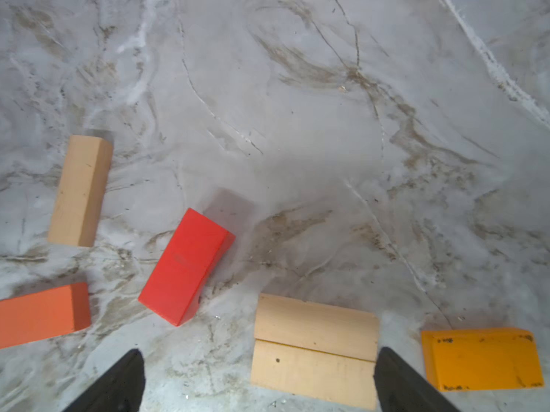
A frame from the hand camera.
**Question:** If this photo were printed on thin paper, held up to a light and viewed from the back, on which side would the red block @ column 185, row 264 be: left or right?
**Answer:** right

**Question:** Sharing only one half of the picture, right or left, which half would mostly show the yellow-orange block @ column 483, row 358?
**Answer:** right

**Question:** Suppose this photo were printed on window glass so it reads correctly from indoors. Seen from indoors, is the yellow-orange block @ column 483, row 358 to the right or left of the red block @ column 185, row 264?
**Answer:** right

**Question:** A scan reads the image's pixels row by row starting from the top. Which does it reach first, the yellow-orange block @ column 483, row 358 or the red block @ column 185, row 264?
**Answer:** the red block

